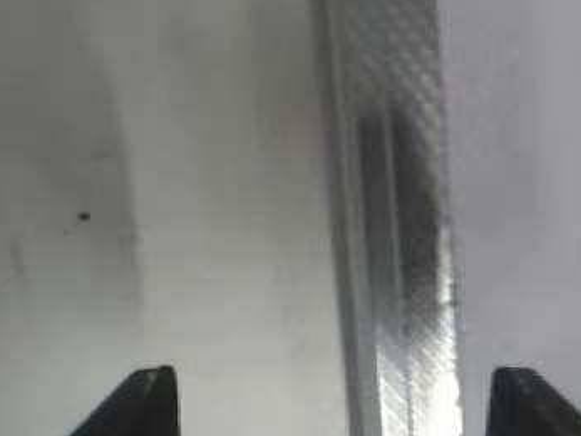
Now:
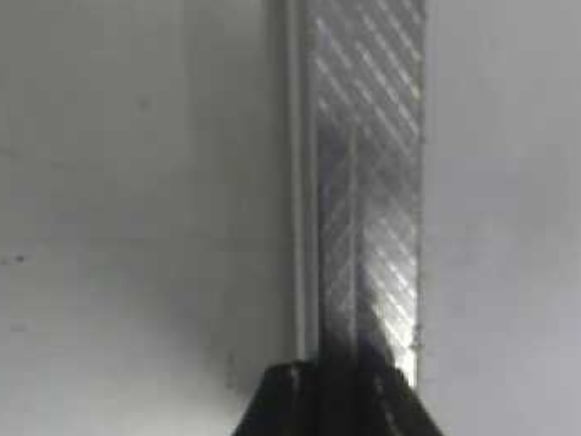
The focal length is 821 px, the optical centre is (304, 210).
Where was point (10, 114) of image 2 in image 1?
[124, 126]
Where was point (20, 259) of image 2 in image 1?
[131, 241]
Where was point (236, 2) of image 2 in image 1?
[297, 31]
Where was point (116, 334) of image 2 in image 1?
[206, 304]
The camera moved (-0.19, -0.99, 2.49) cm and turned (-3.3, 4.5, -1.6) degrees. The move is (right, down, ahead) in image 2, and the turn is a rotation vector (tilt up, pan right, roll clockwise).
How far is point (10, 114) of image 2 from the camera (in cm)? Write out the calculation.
In image 1: (124, 126)
Lens distortion: small
Without the rotation = (124, 126) rotated by (3.3, -4.5, 1.6) degrees = (57, 70)
Disparity in x = 57 - 10 = 47 px
Pixels from centre = 57 - 304 = -247 px
Depth = (focal length × move right - pixels from centre × move ahead) / disparity = (821 × (-0.19) - (-247) × 2.49) / 47 = (-155.99 - (-615.03)) / 47 = 459.04 / 47 = 9.8 cm
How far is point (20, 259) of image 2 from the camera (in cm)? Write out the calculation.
In image 1: (131, 241)
Lens distortion: small
Without the rotation = (131, 241) rotated by (3.3, -4.5, 1.6) degrees = (62, 188)
Disparity in y = 188 - 259 = -71 px
Pixels from centre = 188 - 210 = -22 px
Depth = (focal length × move down - pixels from centre × move ahead) / disparity = (821 × (-0.99) - (-22) × 2.49) / (-71) = (-812.79 - (-54.78)) / (-71) = -758.01 / (-71) = 10.7 cm
